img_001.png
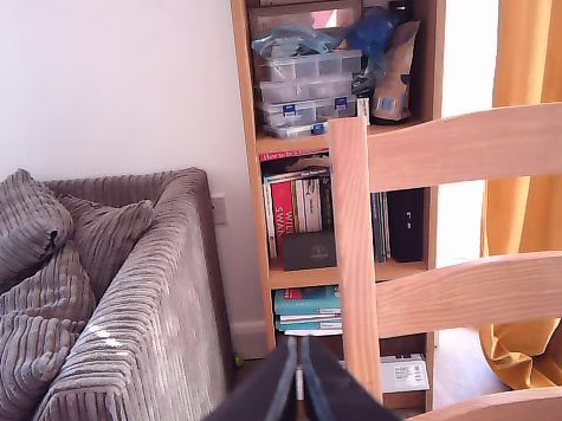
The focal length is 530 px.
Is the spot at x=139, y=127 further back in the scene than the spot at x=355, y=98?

yep

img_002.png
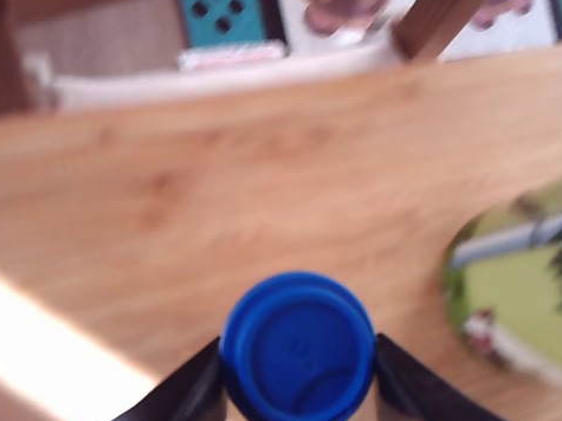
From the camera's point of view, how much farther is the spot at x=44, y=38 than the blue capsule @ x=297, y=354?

around 2.2 feet

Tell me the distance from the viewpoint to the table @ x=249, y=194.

around 0.7 feet

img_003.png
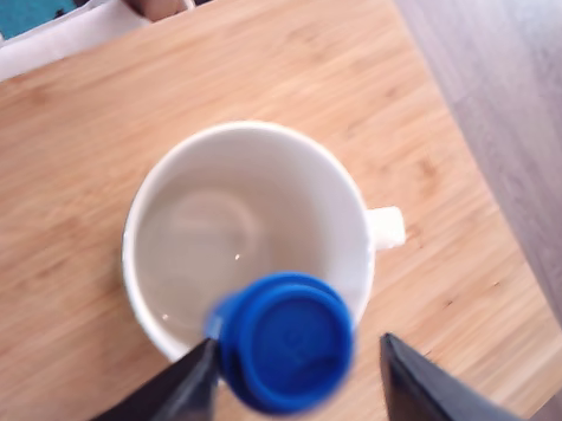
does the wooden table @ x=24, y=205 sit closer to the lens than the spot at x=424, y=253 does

yep

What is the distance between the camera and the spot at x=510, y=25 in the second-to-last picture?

around 3.4 feet

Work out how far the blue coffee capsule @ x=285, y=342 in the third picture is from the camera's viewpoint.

around 0.4 feet

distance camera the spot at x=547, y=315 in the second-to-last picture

around 0.6 feet

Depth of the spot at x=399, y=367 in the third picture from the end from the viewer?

around 4.2 feet

